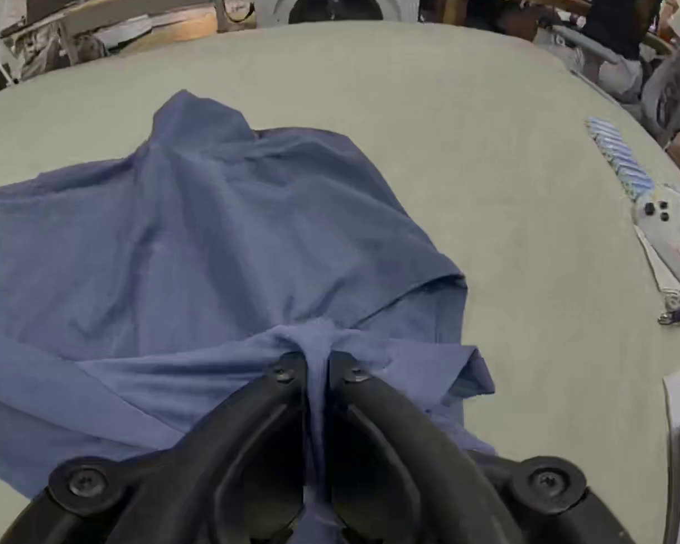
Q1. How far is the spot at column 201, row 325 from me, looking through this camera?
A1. around 18.3 centimeters

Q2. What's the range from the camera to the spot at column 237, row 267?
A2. around 19.0 centimeters

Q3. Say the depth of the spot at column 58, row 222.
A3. around 22.2 centimeters

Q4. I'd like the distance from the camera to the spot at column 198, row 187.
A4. around 21.5 centimeters

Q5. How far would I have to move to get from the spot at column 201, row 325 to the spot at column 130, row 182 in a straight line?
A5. around 17.5 centimeters

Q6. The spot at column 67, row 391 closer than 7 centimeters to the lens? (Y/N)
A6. N

